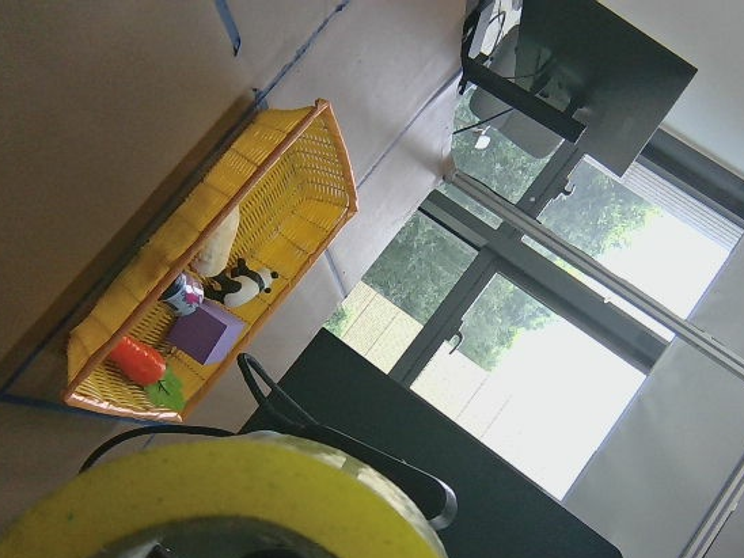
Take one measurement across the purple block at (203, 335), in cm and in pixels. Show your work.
True span ≈ 7.5 cm
Opposite edges: (190, 355), (223, 306)
Apparent span = √((223 - 190)² + (355 - 306)²) = 59 px
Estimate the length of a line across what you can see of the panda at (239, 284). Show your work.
True span ≈ 5.9 cm
Opposite edges: (229, 307), (248, 267)
Apparent span = √((248 - 229)² + (307 - 267)²) = 44 px
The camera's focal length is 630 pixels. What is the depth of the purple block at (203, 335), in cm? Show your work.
Depth = focal length · true span / apparent span = 630 · 7.5 / 59 = 80.1 cm
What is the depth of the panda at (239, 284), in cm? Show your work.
Depth = focal length · true span / apparent span = 630 · 5.9 / 44 = 84.5 cm
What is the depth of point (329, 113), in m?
0.68
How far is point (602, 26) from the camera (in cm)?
102.9
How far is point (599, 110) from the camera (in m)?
1.24
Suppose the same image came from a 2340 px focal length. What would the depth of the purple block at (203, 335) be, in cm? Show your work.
Depth = focal length · true span / apparent span = 2340 · 7.5 / 59 = 297.5 cm
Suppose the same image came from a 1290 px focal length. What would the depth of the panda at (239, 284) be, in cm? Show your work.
Depth = focal length · true span / apparent span = 1290 · 5.9 / 44 = 173.0 cm
